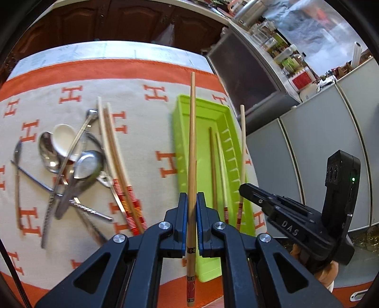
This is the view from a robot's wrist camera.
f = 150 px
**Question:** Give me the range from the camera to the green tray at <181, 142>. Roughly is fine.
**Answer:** 9 inches

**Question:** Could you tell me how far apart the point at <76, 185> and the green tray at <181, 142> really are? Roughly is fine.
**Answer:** 6 inches

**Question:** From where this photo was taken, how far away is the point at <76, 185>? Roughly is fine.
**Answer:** 6 inches

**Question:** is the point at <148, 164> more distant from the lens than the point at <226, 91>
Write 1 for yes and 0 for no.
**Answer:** 0

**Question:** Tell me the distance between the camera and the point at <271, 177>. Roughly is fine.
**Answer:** 24 inches

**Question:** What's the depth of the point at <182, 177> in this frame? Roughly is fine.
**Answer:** 9 inches

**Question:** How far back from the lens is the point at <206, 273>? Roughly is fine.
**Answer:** 7 inches

